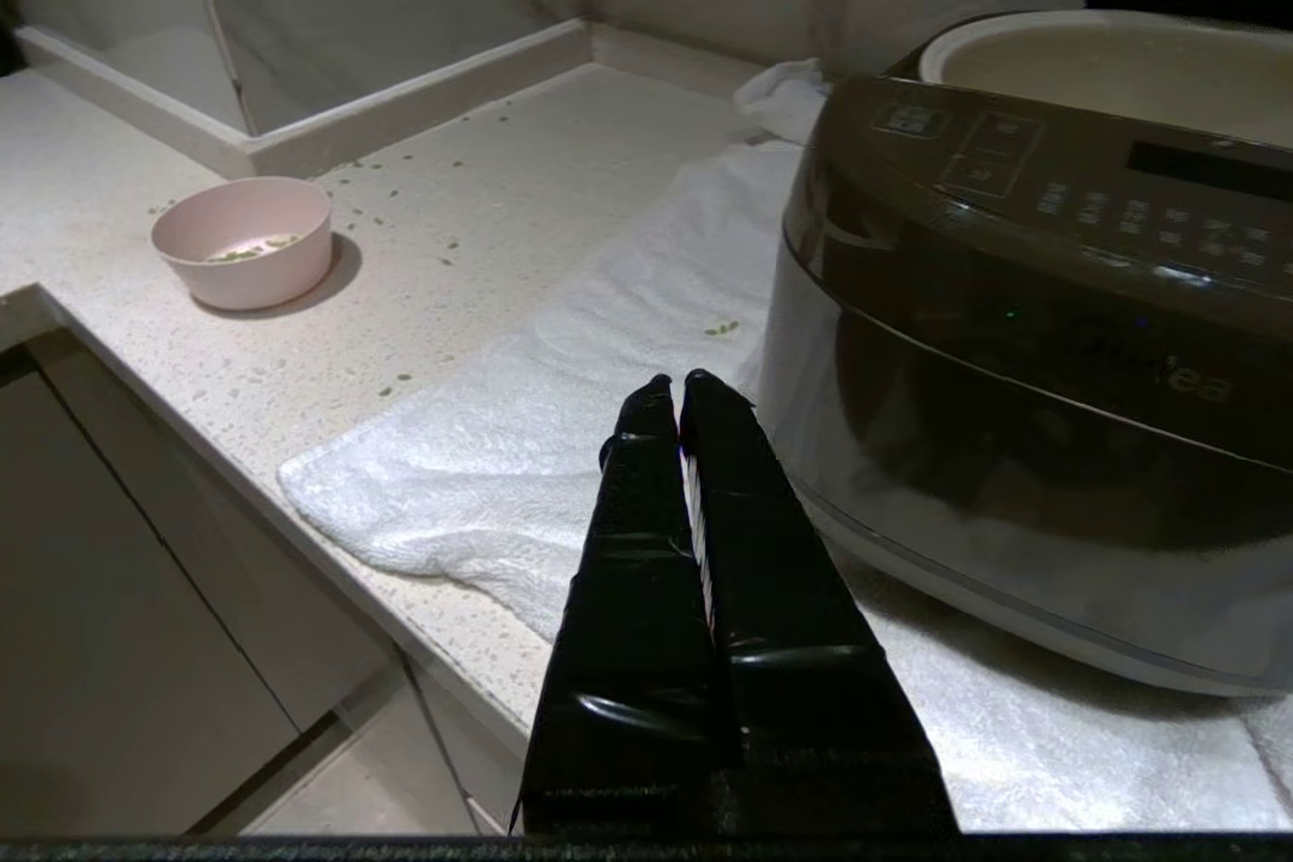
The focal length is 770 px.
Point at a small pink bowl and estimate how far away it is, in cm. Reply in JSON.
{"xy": [241, 238], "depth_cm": 58.7}
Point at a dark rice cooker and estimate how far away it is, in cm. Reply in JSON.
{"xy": [1076, 358], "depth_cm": 20.9}
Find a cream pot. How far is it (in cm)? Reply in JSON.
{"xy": [1149, 60], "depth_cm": 40.9}
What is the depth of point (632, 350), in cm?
48.5
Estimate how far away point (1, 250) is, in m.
0.598
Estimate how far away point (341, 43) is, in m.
0.657
